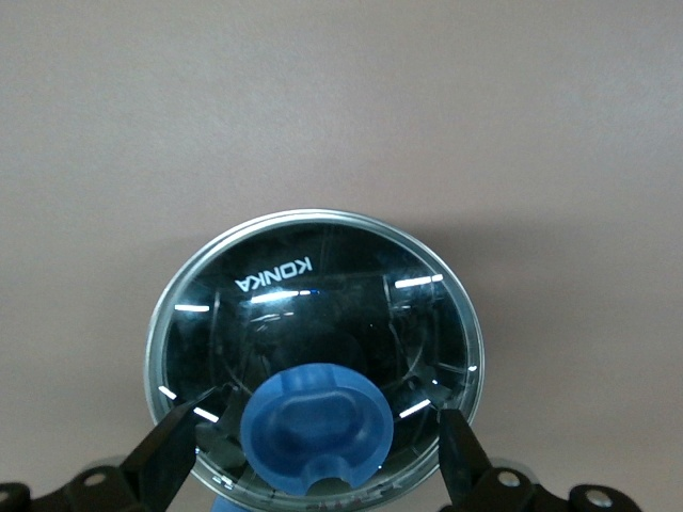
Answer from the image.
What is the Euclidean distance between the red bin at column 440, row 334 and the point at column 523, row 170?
I don't see a red bin.

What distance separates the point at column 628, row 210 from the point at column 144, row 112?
It's about 0.344 meters.

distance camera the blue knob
Its depth is about 0.167 meters.

